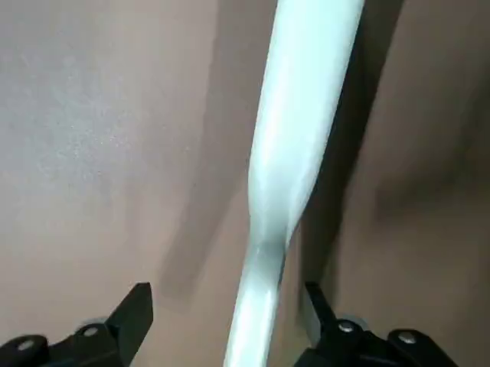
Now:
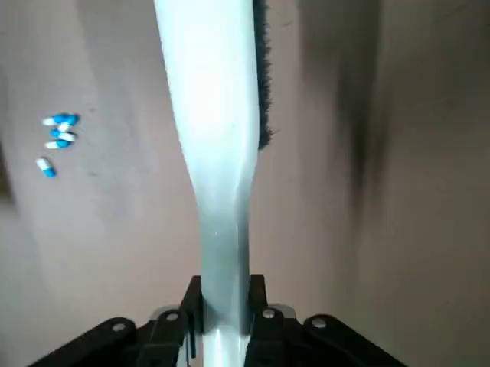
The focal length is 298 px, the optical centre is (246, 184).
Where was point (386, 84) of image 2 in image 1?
out of view
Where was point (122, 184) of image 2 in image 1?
[22, 18]
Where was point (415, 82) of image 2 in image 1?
out of view
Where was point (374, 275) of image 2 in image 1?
[366, 240]
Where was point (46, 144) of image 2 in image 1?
out of view
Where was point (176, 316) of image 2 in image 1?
on the gripper
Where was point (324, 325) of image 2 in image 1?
on the gripper
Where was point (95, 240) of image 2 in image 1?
out of view
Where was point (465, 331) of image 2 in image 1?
[474, 350]
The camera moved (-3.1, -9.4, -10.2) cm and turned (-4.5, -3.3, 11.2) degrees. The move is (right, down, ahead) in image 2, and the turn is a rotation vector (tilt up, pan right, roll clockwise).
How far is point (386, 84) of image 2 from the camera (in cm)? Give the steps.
Match in image 1: out of view, so can't triangulate
Depth by eye: about 24.8 cm
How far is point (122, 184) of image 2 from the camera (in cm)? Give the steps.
Match in image 1: (22, 18)
Lens distortion: small
With the camera's turn undone = (22, 18) rotated by (4.5, 3.3, -11.2) degrees = (10, 40)
Disparity in y = 40 - 184 = -144 px
Pixels from centre = 40 - 184 = -144 px
Depth = (focal length * move down - pixels from centre * move ahead) / disparity = (298 * (-9.4) - (-144) * (-10.2)) / (-144) = (-2801.2 - 1468.8) / (-144) = -4270 / (-144) = 29.7 cm
